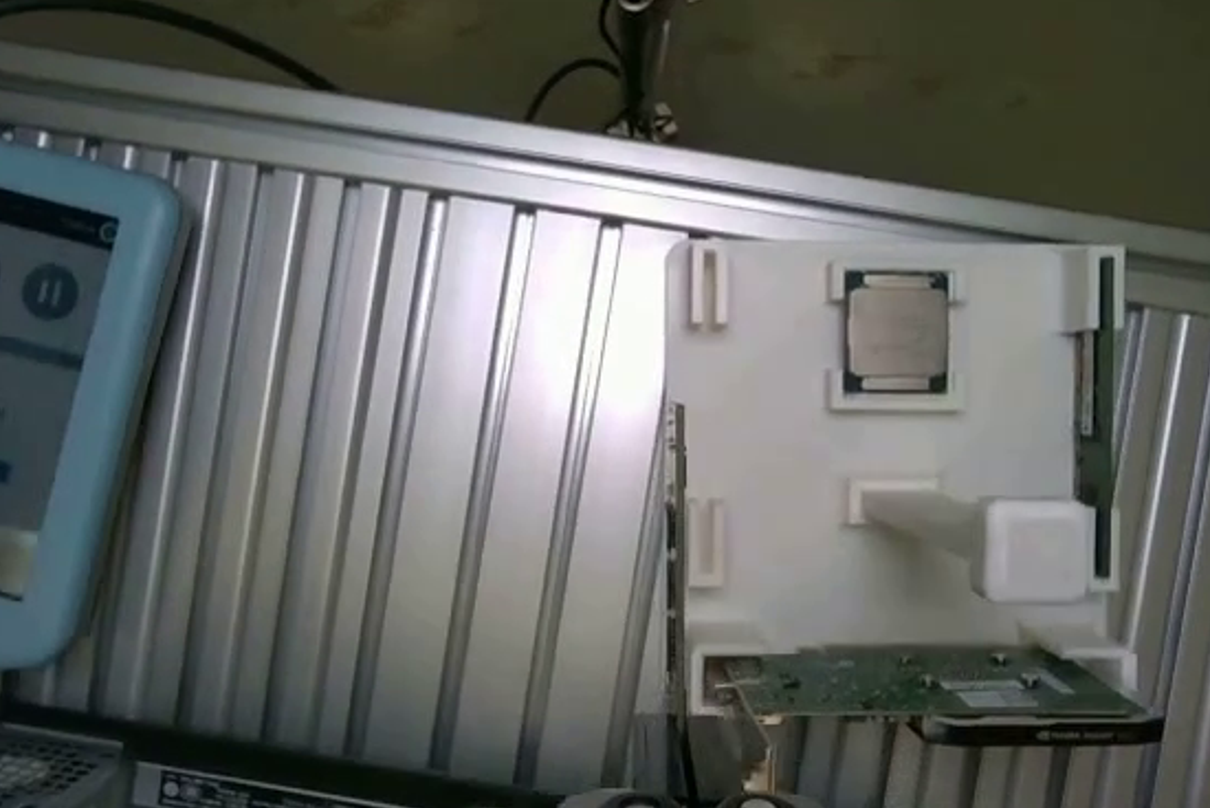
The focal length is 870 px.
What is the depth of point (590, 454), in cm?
39.1
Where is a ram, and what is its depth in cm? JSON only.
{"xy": [1103, 386], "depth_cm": 36.4}
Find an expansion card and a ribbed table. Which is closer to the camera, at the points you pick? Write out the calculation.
Expansion card: pixel (949, 692), depth ~ 32.9 cm
Ribbed table: pixel (423, 452), depth ~ 39.1 cm
Depths: 32.9 < 39.1
Closer: expansion card
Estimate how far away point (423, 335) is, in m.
0.392
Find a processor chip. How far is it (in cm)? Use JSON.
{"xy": [898, 331], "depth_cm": 36.9}
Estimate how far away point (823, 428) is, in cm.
38.1
